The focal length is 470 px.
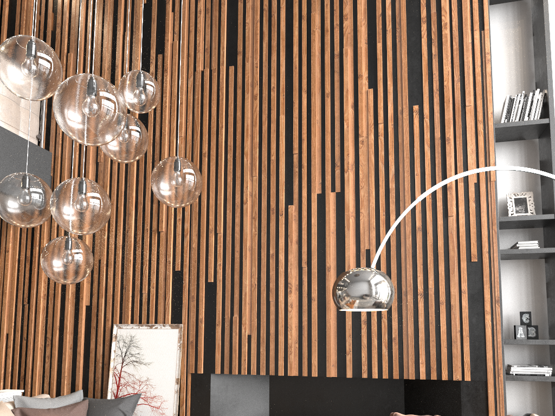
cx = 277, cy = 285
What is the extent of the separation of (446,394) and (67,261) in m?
3.09

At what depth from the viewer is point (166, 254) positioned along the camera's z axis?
4.55 meters

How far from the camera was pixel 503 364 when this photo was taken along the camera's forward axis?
386cm

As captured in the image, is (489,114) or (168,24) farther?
(168,24)

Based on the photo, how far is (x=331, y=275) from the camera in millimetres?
4125

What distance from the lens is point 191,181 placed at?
2.16m

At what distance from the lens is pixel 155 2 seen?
4.85m

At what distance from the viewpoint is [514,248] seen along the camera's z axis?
4.04 metres

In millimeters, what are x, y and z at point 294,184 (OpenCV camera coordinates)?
(150, -913, 4297)

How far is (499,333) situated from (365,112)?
2191 mm

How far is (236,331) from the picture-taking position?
4261 millimetres

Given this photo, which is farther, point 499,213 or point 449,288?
point 499,213

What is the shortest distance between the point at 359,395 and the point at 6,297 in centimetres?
372

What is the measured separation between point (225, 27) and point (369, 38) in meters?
1.41

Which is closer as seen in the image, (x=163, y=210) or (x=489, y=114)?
(x=489, y=114)

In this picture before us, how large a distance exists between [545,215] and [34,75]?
378cm

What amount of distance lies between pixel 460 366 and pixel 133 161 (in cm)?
290

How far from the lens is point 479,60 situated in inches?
157

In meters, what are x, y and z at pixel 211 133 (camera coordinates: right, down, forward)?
(-0.63, -1.45, 4.54)

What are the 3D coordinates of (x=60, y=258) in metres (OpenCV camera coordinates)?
(-1.01, -0.12, 2.22)

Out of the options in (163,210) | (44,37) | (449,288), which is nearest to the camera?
(449,288)

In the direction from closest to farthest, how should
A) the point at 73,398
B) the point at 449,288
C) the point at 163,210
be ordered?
the point at 449,288 < the point at 73,398 < the point at 163,210

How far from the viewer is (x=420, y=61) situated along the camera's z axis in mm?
4131
